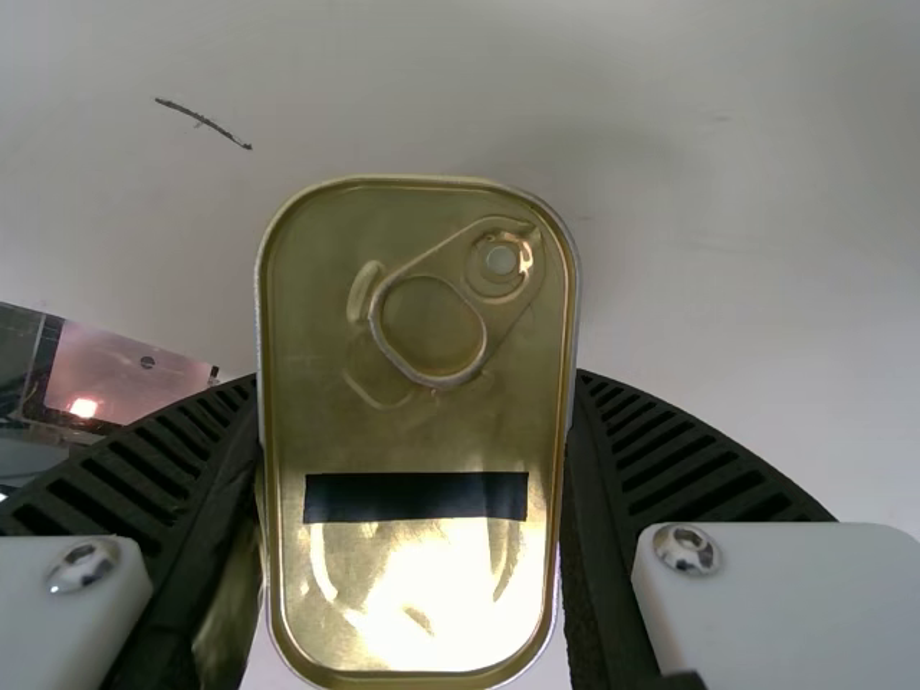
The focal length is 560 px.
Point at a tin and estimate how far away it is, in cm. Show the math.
Location: (417, 298)
Edge pixels: (262, 432), (564, 432)
Span in the image = 564 - 262 = 302 px
Physical span ≈ 5.5 cm
Distance from the camera = focal length × physical span / span in the image = 560 × 5.5 / 302 = 10.2 cm
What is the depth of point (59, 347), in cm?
12.8
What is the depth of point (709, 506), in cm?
8.1
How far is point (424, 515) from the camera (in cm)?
10.3
